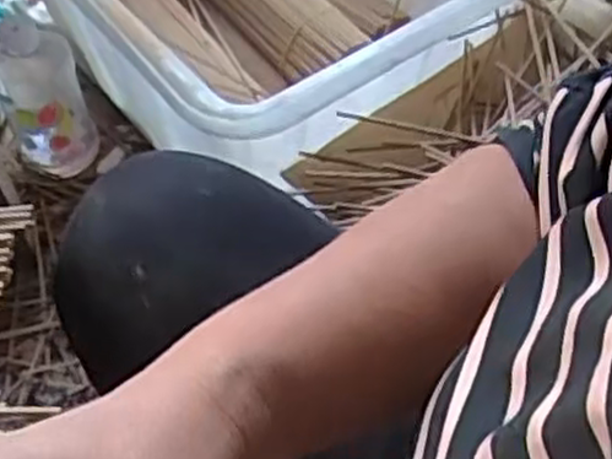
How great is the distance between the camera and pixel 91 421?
9.61 inches

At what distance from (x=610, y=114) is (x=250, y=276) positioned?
0.220m

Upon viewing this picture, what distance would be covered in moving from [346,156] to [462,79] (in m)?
0.165

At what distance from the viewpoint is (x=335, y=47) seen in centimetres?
98.9

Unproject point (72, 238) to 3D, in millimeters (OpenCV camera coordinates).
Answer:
(-125, 5, 490)

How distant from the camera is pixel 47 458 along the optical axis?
9.08 inches

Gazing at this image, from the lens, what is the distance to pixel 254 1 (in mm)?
1045

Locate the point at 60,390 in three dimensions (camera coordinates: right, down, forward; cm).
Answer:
(-24.6, 16.1, 91.5)

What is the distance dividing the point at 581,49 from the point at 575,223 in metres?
0.586

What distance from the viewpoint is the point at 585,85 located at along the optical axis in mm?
347

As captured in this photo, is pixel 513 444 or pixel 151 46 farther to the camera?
pixel 151 46

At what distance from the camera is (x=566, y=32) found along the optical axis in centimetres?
82.7

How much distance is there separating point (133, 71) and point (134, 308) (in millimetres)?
323

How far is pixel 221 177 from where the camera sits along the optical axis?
50.3 centimetres

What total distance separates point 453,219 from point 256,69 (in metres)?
0.751

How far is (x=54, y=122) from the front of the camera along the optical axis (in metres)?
1.010

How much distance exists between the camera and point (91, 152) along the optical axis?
41.87 inches

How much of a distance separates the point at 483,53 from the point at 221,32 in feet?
1.139

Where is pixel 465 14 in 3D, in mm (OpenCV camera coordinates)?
(129, -176, 763)
